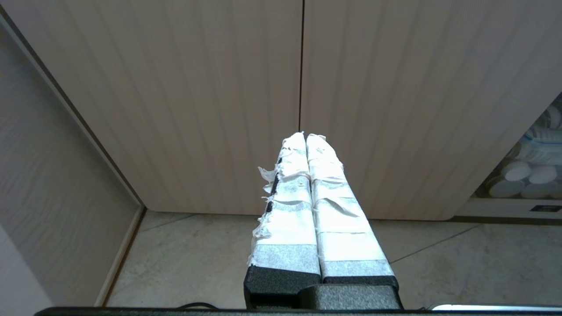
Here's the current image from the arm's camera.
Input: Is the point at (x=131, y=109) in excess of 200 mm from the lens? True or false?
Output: true
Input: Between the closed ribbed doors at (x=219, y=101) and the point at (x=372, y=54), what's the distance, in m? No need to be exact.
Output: 0.26 m
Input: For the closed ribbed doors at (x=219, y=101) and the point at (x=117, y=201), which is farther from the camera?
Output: the point at (x=117, y=201)
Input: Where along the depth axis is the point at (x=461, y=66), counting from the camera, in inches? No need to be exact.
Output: 17 in
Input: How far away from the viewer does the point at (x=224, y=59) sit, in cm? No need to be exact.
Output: 44 cm
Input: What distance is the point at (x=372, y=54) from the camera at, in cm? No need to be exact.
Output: 42 cm
